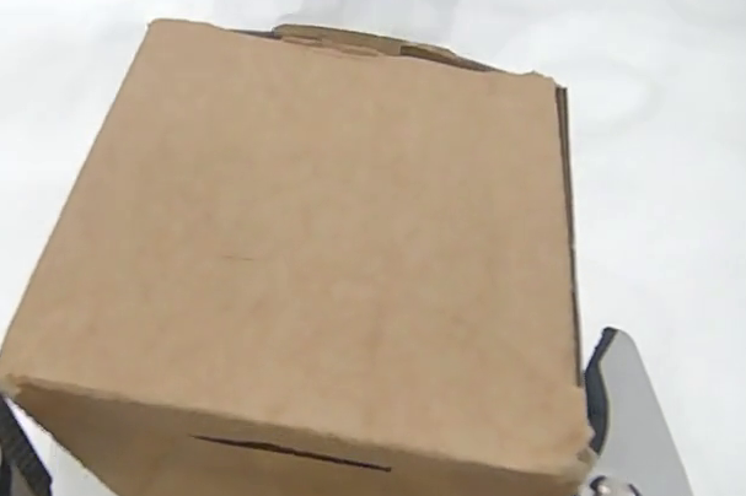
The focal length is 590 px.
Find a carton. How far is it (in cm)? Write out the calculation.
Location: (301, 300)
Opposite edges: (52, 234), (578, 332)
Size in pixels = sqrt((578 - 52)**2 + (332 - 234)**2) = 535 px
Actual size ~ 8.0 cm
Depth = focal length * actual size / size in pixels = 590 * 8.0 / 535 = 8.8 cm
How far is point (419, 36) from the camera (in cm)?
24.2
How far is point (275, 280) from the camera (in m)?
0.086
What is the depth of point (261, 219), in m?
0.092
